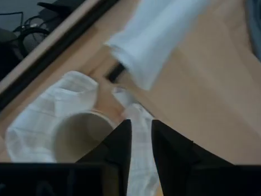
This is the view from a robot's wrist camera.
Query: I want the one farther from the camera, the spot at 185,148 or the spot at 207,145.
Result: The spot at 207,145.
Query: I want the one farther from the camera, the spot at 30,10 or the spot at 185,7.
Result: The spot at 30,10.
Query: camera to the spot at 62,28 distance pls
Give it in centimetres.
Result: 33.3 cm.
Query: Distance between the spot at 185,148 and the spot at 185,7 please
Give it in centimetres.
Result: 14.4 cm.
Query: Estimate the camera's range to the spot at 83,107. Give it in centimetres.
Result: 33.8 cm.
